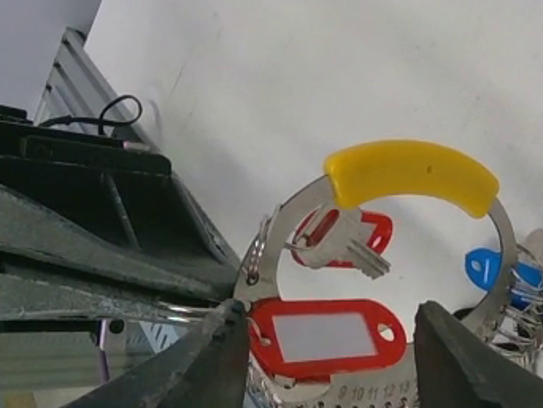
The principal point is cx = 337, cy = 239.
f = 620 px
1. Tell me the x, y and z of the red-tagged key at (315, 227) as seen from the camera, in mm, with x right, y down, z forward.
(-6, -3, 180)
2. Give me the position of the red tag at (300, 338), taking the gripper's closed fingertip point as the reference, in mm along the camera axes (x right, y down, z forward).
(-8, 9, 18)
